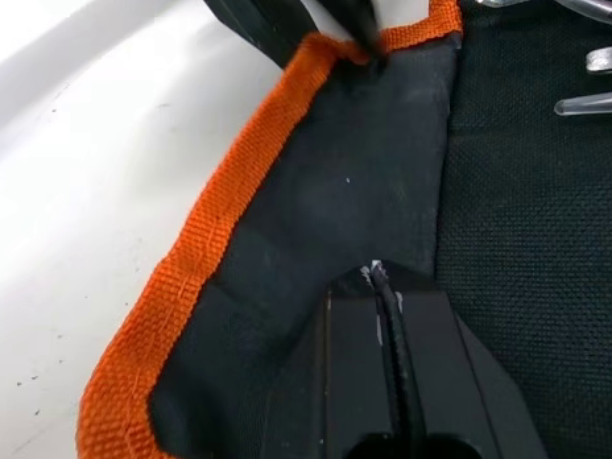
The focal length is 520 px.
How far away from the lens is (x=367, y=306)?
0.253ft

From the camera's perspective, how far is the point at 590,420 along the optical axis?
0.253 ft

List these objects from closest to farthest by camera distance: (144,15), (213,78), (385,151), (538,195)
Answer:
(538,195)
(385,151)
(213,78)
(144,15)

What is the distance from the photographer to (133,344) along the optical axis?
0.321 feet

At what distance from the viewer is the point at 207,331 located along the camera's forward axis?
103 millimetres

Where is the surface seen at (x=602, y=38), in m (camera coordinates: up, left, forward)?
(0.044, -0.069, 0.119)

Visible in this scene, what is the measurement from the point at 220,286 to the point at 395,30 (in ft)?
0.310

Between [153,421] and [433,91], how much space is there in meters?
0.100

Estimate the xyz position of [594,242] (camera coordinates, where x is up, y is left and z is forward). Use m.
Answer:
(-0.002, -0.052, 0.092)

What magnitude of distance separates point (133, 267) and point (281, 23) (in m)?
0.081

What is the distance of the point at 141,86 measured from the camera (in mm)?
202

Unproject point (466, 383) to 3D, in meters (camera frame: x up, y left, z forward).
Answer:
(-0.019, -0.020, 0.063)

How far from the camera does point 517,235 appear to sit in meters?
0.100

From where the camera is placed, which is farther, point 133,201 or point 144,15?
point 144,15

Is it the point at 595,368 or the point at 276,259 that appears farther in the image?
the point at 276,259

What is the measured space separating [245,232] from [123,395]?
44mm

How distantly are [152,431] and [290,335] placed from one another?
0.098 ft

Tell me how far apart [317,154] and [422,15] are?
69 millimetres

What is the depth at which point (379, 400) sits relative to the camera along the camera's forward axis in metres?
0.060

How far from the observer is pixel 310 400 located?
6.2 cm

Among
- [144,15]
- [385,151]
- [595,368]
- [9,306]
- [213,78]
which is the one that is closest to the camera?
[595,368]

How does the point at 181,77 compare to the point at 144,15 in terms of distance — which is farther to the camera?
the point at 144,15

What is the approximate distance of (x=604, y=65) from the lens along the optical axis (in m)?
0.112
